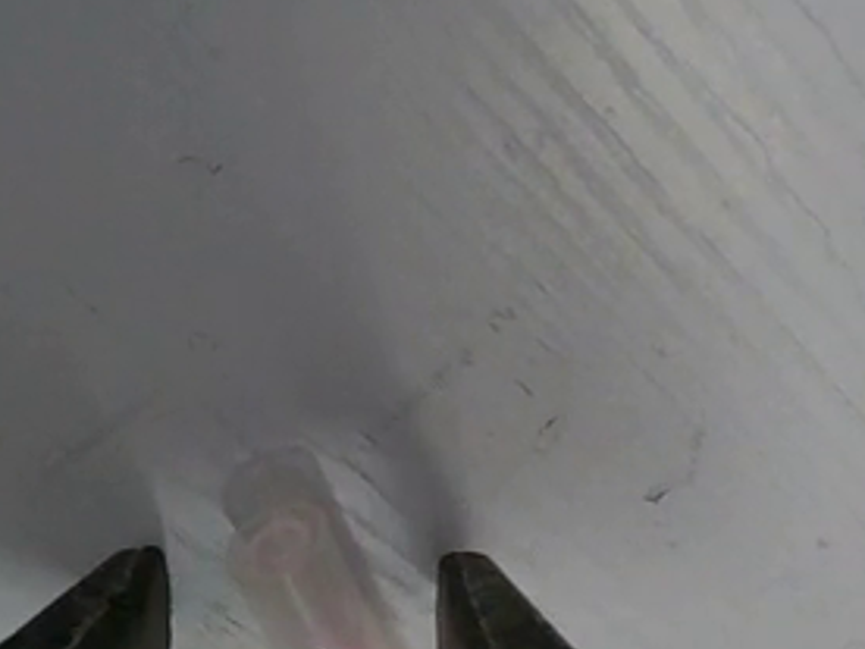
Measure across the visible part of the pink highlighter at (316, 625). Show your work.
Real size ≈ 1.5 cm
Opposite edges: (271, 647), (373, 598)
Size in the image = √((373 − 271)² + (647 − 598)²) = 113 px
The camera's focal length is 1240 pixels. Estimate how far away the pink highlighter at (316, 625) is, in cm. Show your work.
Depth = focal length × real size ÷ size in the image = 1240 × 1.5 ÷ 113 = 16.5 cm
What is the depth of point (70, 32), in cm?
11.6
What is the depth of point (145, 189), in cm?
12.5
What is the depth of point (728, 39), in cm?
12.1
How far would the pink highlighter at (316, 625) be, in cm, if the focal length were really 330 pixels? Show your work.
Depth = focal length × real size ÷ size in the image = 330 × 1.5 ÷ 113 = 4.4 cm
